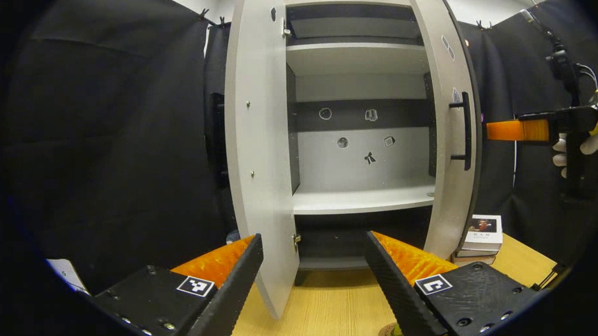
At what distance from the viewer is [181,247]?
0.81 metres

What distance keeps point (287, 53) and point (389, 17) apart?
13.33 inches

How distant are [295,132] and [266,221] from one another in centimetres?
40.7

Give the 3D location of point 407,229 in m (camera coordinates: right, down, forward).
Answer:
(0.368, 0.254, 0.622)

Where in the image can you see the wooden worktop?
(321, 324)

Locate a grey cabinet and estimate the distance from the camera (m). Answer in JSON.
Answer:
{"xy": [363, 103], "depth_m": 0.649}

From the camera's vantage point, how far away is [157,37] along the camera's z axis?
57.3 centimetres

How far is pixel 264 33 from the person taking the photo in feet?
0.90

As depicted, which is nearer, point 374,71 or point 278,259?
point 278,259

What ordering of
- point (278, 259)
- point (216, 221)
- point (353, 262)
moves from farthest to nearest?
point (216, 221) → point (353, 262) → point (278, 259)

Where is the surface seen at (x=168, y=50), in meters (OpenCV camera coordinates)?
(-0.612, -0.573, 0.659)

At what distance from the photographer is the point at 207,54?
898mm

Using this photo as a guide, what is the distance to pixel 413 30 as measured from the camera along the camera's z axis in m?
0.47

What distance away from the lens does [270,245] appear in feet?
1.00

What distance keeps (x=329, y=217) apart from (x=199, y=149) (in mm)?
696

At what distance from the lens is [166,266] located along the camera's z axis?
2.331 feet

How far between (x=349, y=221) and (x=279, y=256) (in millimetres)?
428

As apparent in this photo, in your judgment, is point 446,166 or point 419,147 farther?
point 419,147

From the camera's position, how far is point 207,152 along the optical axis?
98.6 cm
